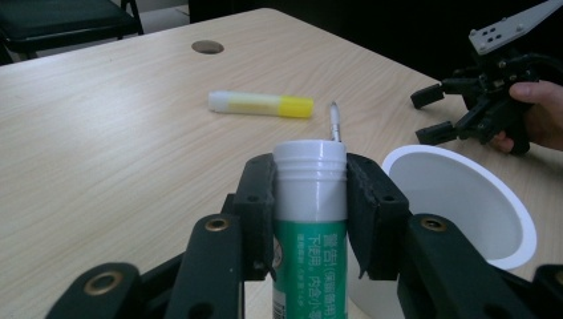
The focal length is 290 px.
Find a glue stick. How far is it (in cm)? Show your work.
Position in the image: (227, 101)
Edges: (208, 100), (312, 107)
Size in pixels = √((312 - 208)² + (107 - 100)²) = 104 px
Actual size ≈ 11.9 cm
Depth = focal length × actual size / size in pixels = 290 × 11.9 / 104 = 33.2 cm
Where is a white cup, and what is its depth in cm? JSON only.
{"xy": [450, 189], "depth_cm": 19.9}
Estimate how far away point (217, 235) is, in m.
0.07
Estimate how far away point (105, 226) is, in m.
0.22
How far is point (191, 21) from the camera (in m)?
1.51
